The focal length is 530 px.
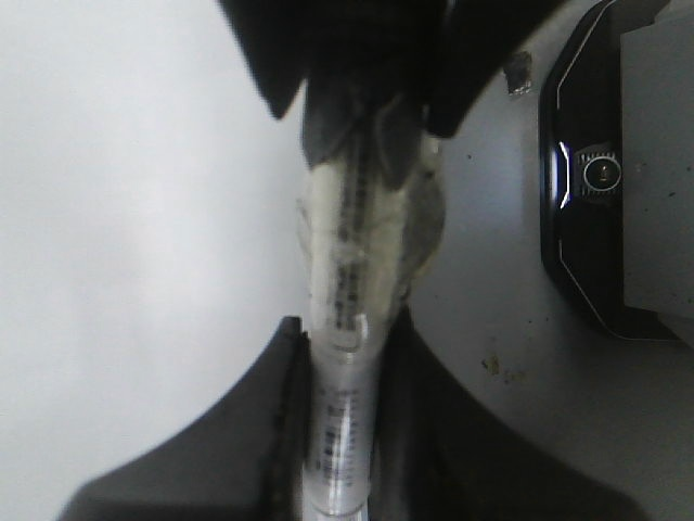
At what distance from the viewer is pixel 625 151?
744mm

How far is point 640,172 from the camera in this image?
70.7 cm

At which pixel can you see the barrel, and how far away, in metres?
[347, 358], 0.102 metres

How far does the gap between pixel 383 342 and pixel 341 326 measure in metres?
0.011

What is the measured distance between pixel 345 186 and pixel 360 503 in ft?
0.227

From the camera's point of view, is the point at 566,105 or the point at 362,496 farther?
the point at 566,105

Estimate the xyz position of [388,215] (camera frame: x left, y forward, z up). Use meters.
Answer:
(-0.007, 0.090, 0.004)

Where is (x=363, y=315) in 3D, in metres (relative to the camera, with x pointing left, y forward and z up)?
(-0.003, 0.099, -0.015)

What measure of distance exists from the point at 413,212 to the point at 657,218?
687mm

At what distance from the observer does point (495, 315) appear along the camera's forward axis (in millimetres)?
978

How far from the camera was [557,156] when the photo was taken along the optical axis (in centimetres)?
86.6

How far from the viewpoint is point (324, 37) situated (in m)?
0.076

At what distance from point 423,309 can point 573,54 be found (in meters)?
0.497

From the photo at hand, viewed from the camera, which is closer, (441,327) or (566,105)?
(566,105)

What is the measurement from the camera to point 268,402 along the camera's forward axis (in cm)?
8.3

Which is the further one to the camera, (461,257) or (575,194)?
(461,257)

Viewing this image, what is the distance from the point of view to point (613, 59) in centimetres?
76.7

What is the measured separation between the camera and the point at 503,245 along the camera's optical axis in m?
0.962
